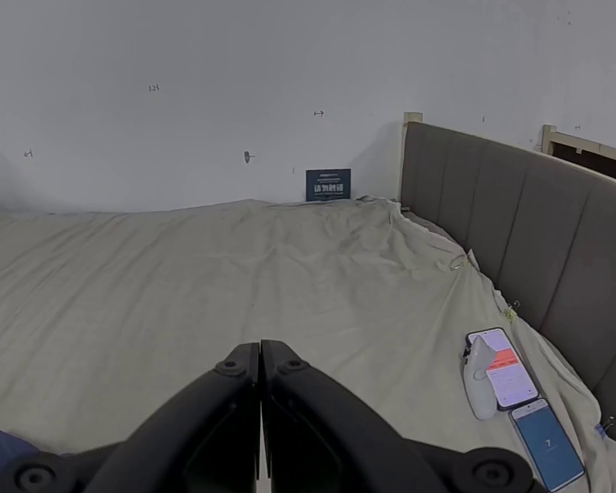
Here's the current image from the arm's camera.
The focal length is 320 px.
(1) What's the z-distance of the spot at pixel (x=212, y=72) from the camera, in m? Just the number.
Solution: 1.001
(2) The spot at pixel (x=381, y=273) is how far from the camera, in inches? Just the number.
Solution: 28.7
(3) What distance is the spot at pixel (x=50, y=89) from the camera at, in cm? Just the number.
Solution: 89.9
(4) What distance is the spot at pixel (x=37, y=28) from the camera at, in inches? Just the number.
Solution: 30.2
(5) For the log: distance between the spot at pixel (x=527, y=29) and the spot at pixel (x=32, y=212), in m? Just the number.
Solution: 2.413
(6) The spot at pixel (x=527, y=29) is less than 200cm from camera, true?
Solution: Yes.
